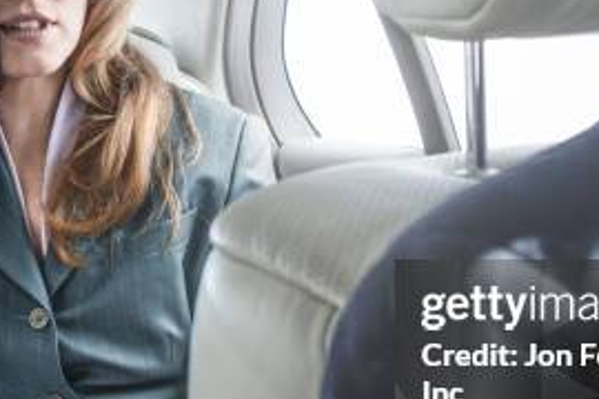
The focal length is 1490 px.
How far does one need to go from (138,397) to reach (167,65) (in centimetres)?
52

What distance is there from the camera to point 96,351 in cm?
150

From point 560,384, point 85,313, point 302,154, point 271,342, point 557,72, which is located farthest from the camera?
point 302,154

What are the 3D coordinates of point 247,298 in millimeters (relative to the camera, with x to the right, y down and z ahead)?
(-26, 49, 744)

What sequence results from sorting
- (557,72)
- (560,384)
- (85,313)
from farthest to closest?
(85,313)
(557,72)
(560,384)

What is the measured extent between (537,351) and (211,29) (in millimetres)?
1533

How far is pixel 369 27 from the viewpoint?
6.64ft

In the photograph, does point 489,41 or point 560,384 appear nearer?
point 560,384

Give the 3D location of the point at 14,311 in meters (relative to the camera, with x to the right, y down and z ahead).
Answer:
(-0.28, 0.11, 1.48)

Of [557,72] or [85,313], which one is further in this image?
[85,313]

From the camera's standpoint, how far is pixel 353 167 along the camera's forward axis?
83 cm

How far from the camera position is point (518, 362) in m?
0.59

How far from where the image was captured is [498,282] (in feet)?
1.98

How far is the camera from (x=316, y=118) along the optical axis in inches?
86.1

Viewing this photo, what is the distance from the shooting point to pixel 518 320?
0.60 m

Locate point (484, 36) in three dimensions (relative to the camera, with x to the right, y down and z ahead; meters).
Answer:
(0.10, -0.09, 0.79)

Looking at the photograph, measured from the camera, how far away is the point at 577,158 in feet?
2.09

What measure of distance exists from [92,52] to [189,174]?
0.54 ft

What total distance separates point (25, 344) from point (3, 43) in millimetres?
307

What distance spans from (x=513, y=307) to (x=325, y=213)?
0.56 feet

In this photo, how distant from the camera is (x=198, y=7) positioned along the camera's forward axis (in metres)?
2.07

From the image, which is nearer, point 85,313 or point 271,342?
point 271,342

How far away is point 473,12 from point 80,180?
0.81 metres
